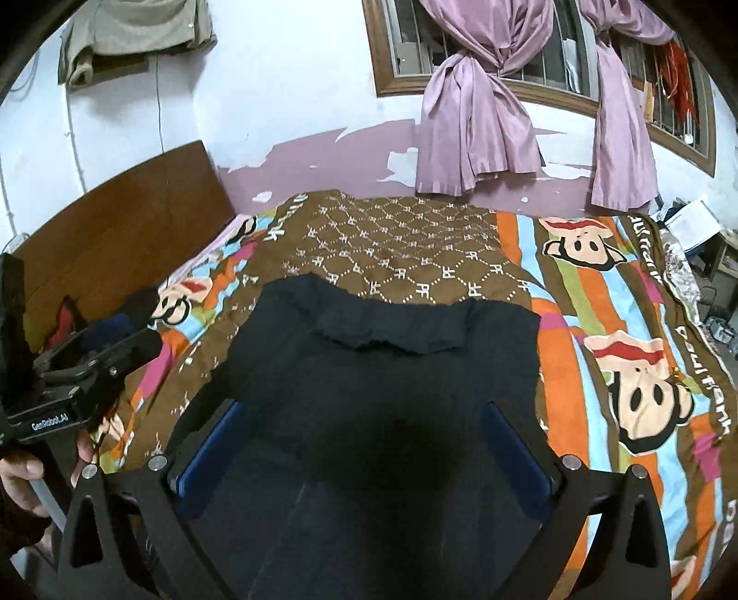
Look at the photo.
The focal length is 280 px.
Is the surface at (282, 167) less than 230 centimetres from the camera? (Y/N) Y.
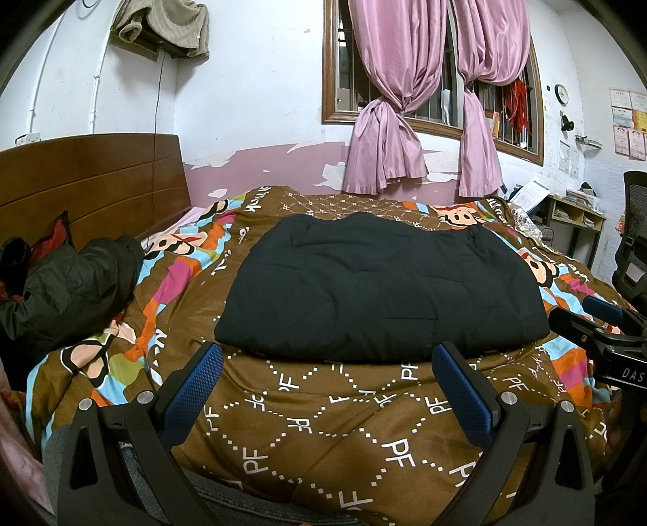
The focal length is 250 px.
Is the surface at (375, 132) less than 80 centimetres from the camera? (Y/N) N.
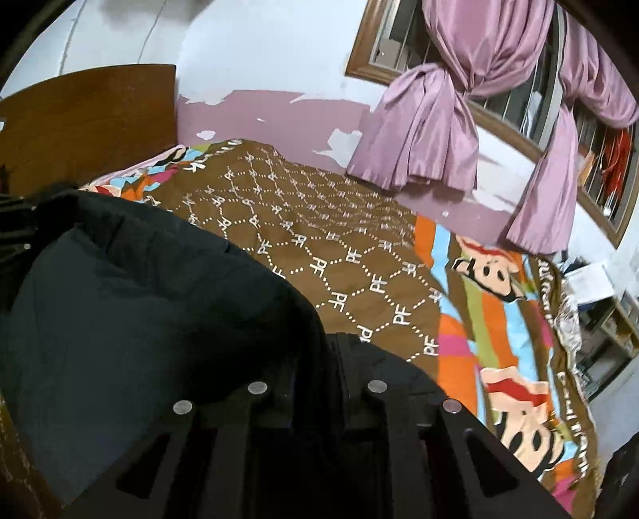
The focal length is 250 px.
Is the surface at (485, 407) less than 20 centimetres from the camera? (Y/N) N.
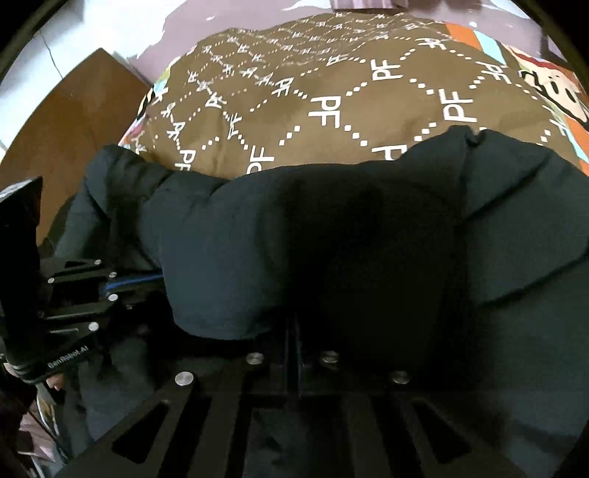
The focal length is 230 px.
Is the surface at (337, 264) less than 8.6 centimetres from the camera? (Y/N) N.
